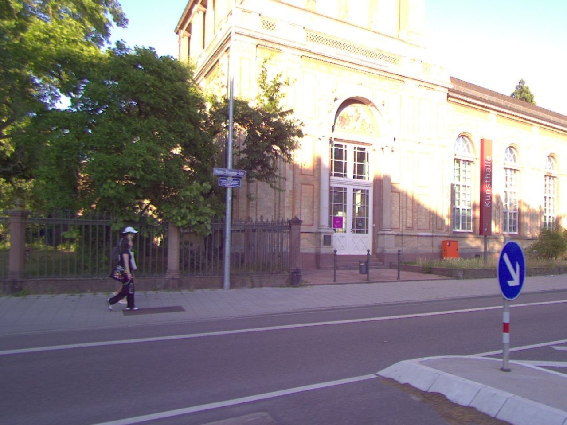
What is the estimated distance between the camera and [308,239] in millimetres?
19718

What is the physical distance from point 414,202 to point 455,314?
14304 mm

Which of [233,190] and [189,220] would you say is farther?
[233,190]

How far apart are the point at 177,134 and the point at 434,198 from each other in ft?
50.2

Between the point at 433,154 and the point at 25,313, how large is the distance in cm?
1992

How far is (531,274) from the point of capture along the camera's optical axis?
1743cm

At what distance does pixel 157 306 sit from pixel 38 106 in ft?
18.7

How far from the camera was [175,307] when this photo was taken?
9951 millimetres

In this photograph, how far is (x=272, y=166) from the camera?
15778 mm

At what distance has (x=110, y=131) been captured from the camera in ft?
36.9

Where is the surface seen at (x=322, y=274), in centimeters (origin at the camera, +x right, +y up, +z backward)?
(146, -220, -1603)

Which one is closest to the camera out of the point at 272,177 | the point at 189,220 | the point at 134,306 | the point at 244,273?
the point at 134,306

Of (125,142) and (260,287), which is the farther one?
(260,287)

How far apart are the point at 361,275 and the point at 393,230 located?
625cm

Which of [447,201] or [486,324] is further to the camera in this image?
[447,201]

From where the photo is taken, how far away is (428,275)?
1616 cm

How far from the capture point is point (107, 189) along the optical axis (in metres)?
11.0

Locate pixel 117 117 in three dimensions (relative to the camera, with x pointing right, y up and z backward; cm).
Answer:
(-420, 232, -1167)

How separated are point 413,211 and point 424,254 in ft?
7.48

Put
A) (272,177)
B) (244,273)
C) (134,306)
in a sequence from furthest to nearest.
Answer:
(272,177) → (244,273) → (134,306)

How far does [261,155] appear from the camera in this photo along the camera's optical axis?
51.0ft

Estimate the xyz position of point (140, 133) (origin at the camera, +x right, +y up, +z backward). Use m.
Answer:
(-3.63, 1.93, -11.63)

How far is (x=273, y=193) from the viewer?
19071 mm
